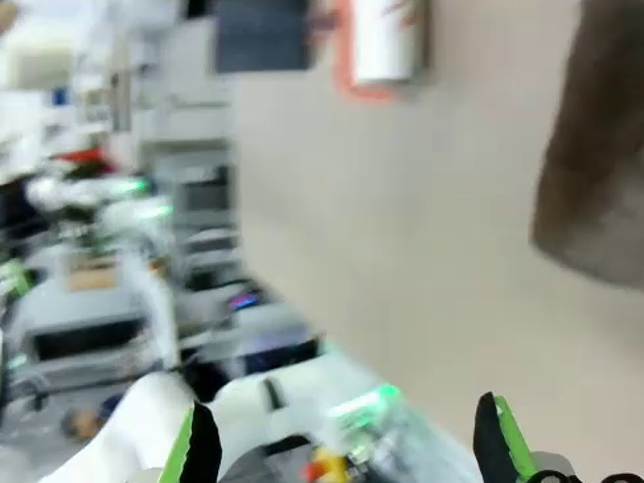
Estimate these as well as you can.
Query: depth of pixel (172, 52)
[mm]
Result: 4287 mm
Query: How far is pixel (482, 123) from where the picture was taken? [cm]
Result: 34.8 cm
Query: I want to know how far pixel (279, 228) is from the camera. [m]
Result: 0.696 m
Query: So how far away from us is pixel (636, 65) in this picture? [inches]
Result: 8.3 in
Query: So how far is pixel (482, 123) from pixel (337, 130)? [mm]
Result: 210 mm
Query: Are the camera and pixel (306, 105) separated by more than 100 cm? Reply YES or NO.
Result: NO
